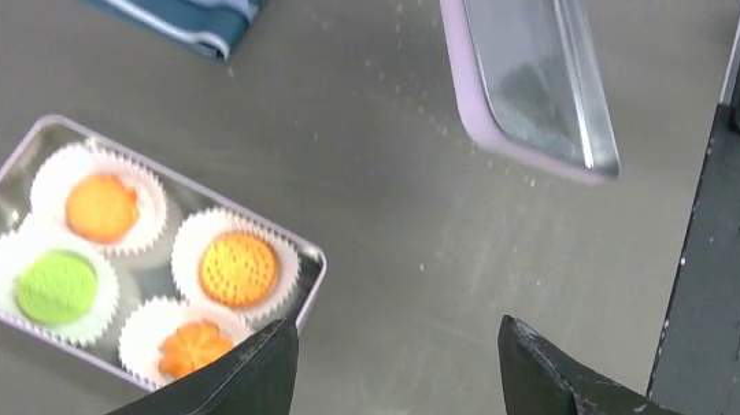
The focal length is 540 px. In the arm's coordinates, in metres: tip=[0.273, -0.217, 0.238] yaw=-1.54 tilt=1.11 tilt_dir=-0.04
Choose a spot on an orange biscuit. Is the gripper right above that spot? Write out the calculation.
Orange biscuit: pixel (198, 344)
Where the gripper would land: (352, 368)
Offset right in the image: about -0.098 m
Offset up in the image: about 0.013 m
Image right, in the arm's axes = (cos(yaw), sin(yaw)) = (cos(-1.54), sin(-1.54)) = (0.031, -1.000)
Image up, in the arm's axes = (-sin(yaw), cos(yaw)) = (1.000, 0.031)
Move = offset right * image right + offset up * image up = -0.098 * (0.031, -1.000) + 0.013 * (1.000, 0.031) = (0.010, 0.098) m
New position = tip + move = (0.273, -0.217) + (0.010, 0.098) = (0.283, -0.119) m
Length of the move = sqrt(0.010^2 + 0.098^2) = 0.099 m
Lined up (within 0.02 m)? 0.099 >= 0.02, so no
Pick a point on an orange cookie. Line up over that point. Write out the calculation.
Orange cookie: pixel (100, 207)
Where the gripper would land: (352, 368)
Offset right in the image: about -0.162 m
Offset up in the image: about 0.097 m
Image right, in the arm's axes = (cos(yaw), sin(yaw)) = (cos(-1.54), sin(-1.54)) = (0.031, -1.000)
Image up, in the arm's axes = (-sin(yaw), cos(yaw)) = (1.000, 0.031)
Move = offset right * image right + offset up * image up = -0.162 * (0.031, -1.000) + 0.097 * (1.000, 0.031) = (0.092, 0.165) m
New position = tip + move = (0.273, -0.217) + (0.092, 0.165) = (0.365, -0.052) m
Length of the move = sqrt(0.092^2 + 0.165^2) = 0.189 m
Lined up before moving (within 0.02 m)? 0.189 >= 0.02, so no
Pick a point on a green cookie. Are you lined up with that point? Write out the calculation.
Green cookie: pixel (54, 291)
Where the gripper would land: (352, 368)
Offset right in the image: about -0.185 m
Offset up in the image: about 0.044 m
Image right, in the arm's axes = (cos(yaw), sin(yaw)) = (cos(-1.54), sin(-1.54)) = (0.031, -1.000)
Image up, in the arm's axes = (-sin(yaw), cos(yaw)) = (1.000, 0.031)
Move = offset right * image right + offset up * image up = -0.185 * (0.031, -1.000) + 0.044 * (1.000, 0.031) = (0.038, 0.186) m
New position = tip + move = (0.273, -0.217) + (0.038, 0.186) = (0.311, -0.031) m
Length of the move = sqrt(0.038^2 + 0.186^2) = 0.190 m
Lined up (within 0.02 m)? 0.190 >= 0.02, so no
